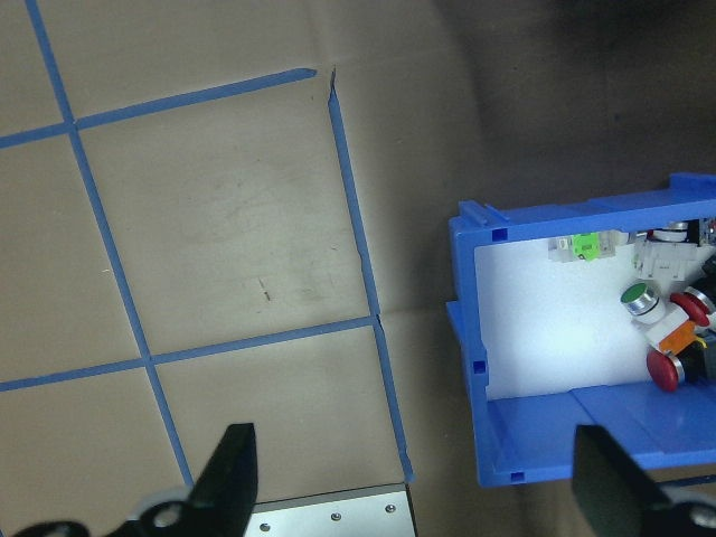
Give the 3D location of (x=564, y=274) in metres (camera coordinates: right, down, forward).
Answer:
(0.184, 0.005, 0.473)

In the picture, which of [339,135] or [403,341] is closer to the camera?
[339,135]

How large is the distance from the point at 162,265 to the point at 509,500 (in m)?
0.440

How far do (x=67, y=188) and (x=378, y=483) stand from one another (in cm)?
43.4

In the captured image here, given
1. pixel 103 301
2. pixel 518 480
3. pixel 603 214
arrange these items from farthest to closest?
pixel 103 301
pixel 518 480
pixel 603 214

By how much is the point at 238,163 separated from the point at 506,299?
27.8cm

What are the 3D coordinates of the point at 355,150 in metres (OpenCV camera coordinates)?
(-0.007, -0.108, 0.470)

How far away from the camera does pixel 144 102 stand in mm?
465

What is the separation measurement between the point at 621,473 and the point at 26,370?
59.5cm

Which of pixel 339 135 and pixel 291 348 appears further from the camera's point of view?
pixel 291 348

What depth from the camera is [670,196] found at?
0.435 m

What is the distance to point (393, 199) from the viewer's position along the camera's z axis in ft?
1.576

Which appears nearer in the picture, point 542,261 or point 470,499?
point 542,261

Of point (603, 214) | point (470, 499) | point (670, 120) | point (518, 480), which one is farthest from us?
point (470, 499)

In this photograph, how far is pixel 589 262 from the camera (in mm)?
468

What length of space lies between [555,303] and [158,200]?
0.384 m

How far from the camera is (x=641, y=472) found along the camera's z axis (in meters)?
0.114

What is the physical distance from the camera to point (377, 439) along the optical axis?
0.548 meters

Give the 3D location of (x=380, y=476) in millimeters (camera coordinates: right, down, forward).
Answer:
(20, 224, 560)

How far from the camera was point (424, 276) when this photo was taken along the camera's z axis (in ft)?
1.638

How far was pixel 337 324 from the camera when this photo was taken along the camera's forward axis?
51.6cm

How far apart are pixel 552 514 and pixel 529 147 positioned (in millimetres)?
395

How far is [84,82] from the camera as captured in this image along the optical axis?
0.462 metres
